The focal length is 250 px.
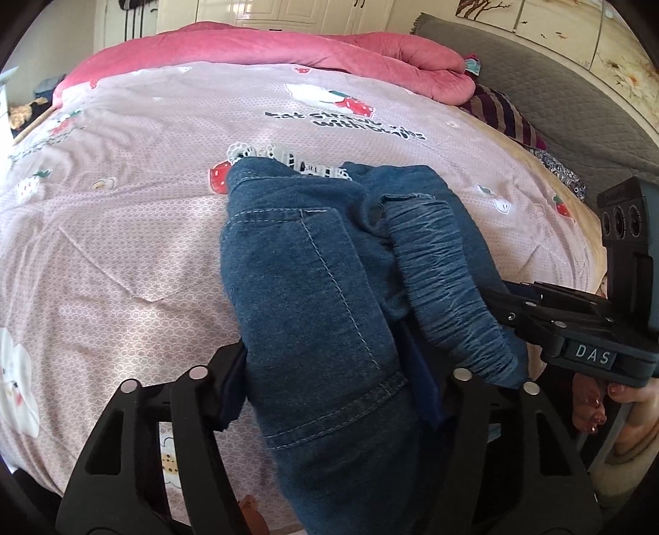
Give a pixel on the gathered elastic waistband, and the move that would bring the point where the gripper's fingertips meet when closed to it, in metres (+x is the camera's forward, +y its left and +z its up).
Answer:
(445, 288), offset (-0.034, -0.048, 0.024)

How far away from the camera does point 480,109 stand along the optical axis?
2.597 feet

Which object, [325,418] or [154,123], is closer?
[325,418]

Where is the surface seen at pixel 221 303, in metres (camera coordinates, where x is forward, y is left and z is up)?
(0.126, 0.058, -0.022)

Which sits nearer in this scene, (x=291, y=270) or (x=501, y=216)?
(x=291, y=270)

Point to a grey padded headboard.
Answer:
[555,95]

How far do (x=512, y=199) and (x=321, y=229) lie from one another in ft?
1.104

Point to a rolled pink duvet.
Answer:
(288, 49)

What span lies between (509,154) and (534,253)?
35.6cm

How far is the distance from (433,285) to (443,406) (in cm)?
5.1

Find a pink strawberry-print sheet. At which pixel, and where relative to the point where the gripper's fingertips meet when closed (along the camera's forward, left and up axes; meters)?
(123, 230), offset (0.009, 0.150, 0.058)

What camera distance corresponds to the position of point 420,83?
0.688 meters

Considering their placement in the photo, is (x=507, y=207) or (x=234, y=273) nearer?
(x=234, y=273)

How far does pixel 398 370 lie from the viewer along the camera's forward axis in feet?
0.273

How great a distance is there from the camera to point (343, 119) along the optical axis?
320 millimetres

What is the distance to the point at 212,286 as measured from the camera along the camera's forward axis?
131mm

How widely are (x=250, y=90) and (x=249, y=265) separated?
39.7cm

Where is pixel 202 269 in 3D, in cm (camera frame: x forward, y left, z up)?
(13.6, 7.5, -0.4)

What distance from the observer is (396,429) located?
73 millimetres

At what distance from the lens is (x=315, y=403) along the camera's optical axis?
0.074m

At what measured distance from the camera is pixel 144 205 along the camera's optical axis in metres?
0.157
